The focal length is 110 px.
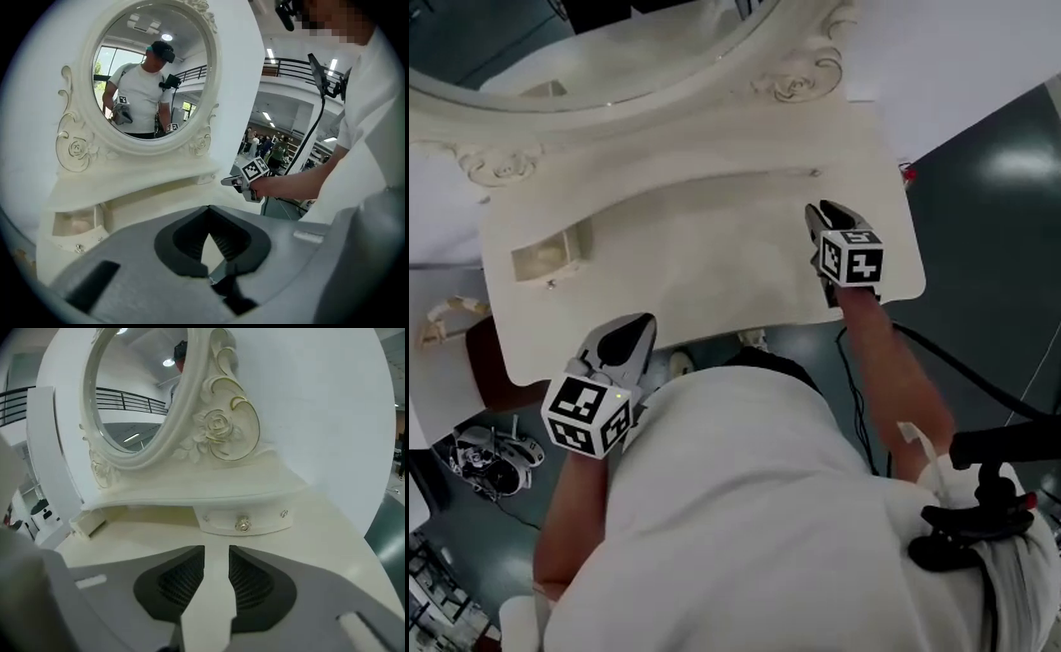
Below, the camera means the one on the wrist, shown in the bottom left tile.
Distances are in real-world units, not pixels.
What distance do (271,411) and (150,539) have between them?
41.5 cm

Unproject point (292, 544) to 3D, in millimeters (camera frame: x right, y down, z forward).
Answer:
(141, 88, 140)

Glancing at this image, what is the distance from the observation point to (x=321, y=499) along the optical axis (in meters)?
0.194

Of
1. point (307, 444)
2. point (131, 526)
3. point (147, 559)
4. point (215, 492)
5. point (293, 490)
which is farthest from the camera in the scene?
point (131, 526)

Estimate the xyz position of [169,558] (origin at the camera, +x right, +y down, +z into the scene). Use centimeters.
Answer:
(-2.4, 4.8, 7.4)

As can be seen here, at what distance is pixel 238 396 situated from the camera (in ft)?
0.617

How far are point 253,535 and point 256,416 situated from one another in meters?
0.238

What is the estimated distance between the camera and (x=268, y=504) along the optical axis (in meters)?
0.151

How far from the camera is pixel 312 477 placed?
239 mm

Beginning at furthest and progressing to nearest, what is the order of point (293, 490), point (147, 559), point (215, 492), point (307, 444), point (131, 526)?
point (131, 526) > point (307, 444) > point (215, 492) > point (293, 490) > point (147, 559)

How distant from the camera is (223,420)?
211 millimetres

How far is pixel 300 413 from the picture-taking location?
0.181 metres

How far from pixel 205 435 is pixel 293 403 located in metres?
0.218

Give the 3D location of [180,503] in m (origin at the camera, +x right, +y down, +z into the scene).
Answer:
(-0.036, 0.022, 0.186)

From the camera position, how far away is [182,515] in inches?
12.10

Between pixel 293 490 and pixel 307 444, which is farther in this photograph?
pixel 307 444

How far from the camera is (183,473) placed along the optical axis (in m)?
0.308

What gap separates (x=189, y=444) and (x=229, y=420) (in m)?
0.109

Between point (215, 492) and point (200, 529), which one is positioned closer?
point (215, 492)

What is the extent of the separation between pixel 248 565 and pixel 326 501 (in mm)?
286

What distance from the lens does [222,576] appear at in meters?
0.138

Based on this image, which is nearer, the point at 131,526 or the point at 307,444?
the point at 307,444

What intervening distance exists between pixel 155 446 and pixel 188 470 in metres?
0.106
